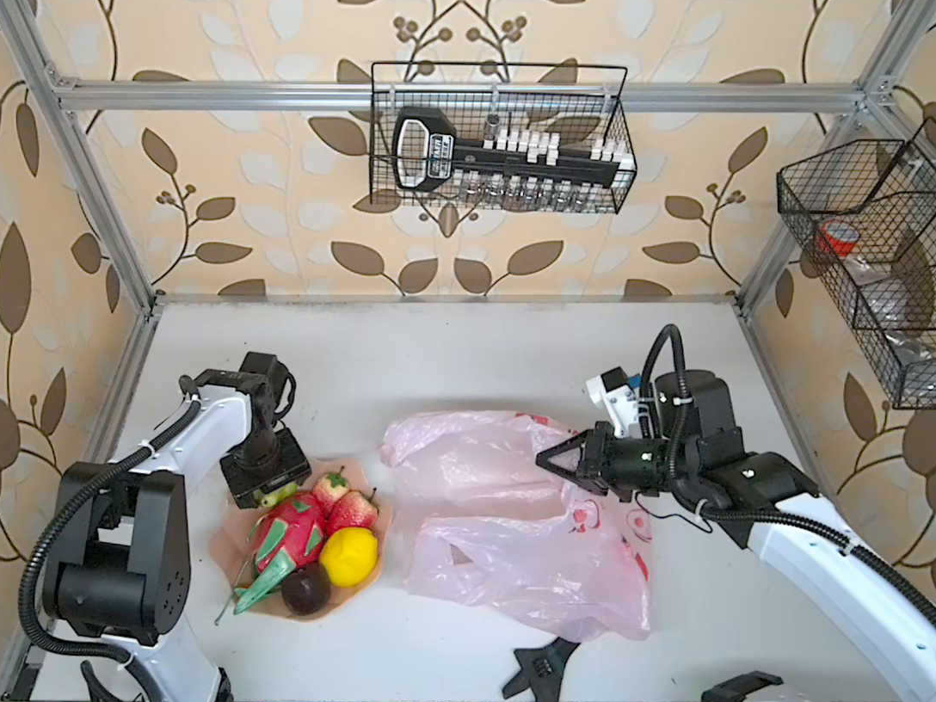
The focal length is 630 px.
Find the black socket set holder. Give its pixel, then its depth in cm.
(428, 154), 85.6 cm
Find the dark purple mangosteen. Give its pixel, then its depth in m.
(305, 589), 0.784 m
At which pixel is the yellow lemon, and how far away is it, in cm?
(348, 557), 82.6 cm
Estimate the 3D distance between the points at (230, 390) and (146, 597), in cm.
24.3
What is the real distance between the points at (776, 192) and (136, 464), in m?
0.89
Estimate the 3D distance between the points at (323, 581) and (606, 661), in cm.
38.2
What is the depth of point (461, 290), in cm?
125.6
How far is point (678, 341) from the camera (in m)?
0.62
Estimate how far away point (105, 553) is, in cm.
50.1
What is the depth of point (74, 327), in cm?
104.3
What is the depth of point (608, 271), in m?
1.21
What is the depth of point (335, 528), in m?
0.87
